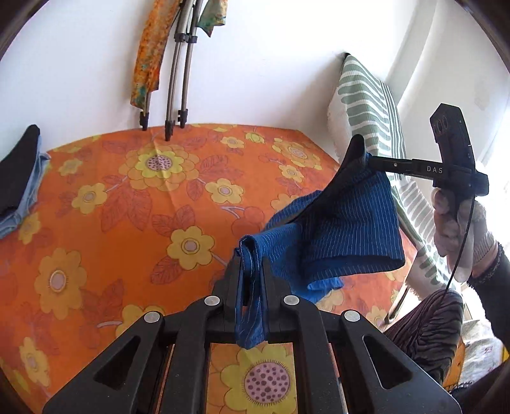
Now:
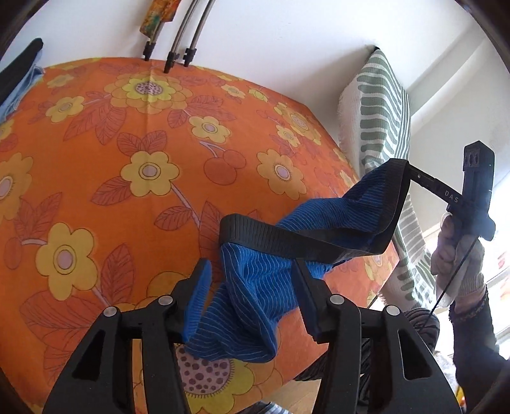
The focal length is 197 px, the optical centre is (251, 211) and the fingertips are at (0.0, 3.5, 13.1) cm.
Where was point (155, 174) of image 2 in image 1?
[196, 247]
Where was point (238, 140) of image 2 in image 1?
[252, 195]
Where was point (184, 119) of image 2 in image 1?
[201, 188]
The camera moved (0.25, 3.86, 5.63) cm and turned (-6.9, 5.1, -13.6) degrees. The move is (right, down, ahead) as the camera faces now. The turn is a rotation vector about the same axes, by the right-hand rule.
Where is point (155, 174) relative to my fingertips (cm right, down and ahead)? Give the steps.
Match in image 1: (196, 247)
Lens distortion: too large to triangulate
Depth ≈ 19.9 cm
Right of the camera ≈ -10.7 cm
Down from the camera ≈ -4.2 cm
From the fingertips = (right, down, depth) − fingertips = (-10.7, -4.2, 19.9) − (0.0, 3.5, 13.1) = (-10.7, -7.7, 6.8) cm
Between the fingers? no
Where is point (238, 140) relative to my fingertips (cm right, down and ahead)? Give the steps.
Match in image 1: (252, 195)
Lens distortion: too large to triangulate
Depth ≈ 30.5 cm
Right of the camera ≈ -2.1 cm
Down from the camera ≈ -11.5 cm
From the fingertips = (right, down, depth) − fingertips = (-2.1, -11.5, 30.5) − (0.0, 3.5, 13.1) = (-2.1, -15.0, 17.4) cm
Between the fingers? no
